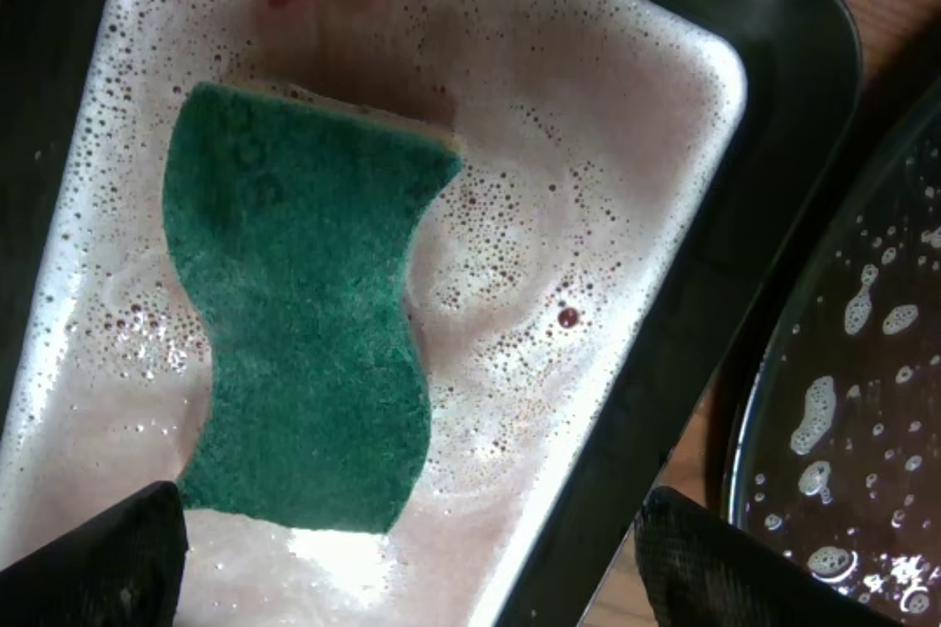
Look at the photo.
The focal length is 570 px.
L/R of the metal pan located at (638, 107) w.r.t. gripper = right
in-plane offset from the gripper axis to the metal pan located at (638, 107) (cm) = right: 7.0, up: 5.4
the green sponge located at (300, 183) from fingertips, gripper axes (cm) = left: 2.6, up: 4.1, forward: 6.6
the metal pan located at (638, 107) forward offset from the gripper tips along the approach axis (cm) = 11.2
